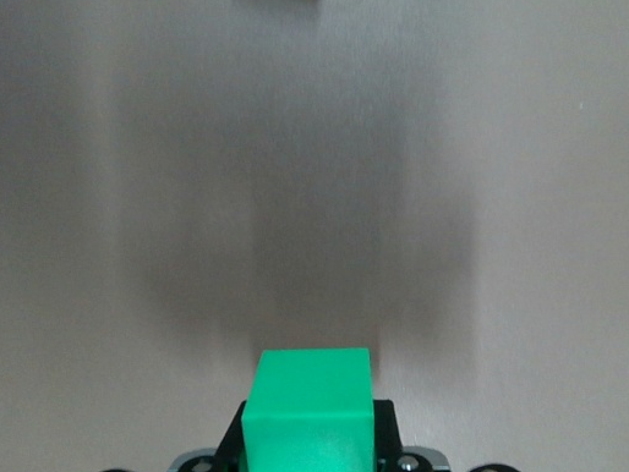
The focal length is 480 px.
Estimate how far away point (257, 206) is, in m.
0.189
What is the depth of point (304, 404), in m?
0.131
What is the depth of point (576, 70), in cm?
18.8
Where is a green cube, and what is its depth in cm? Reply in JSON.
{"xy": [308, 418], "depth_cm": 12.6}
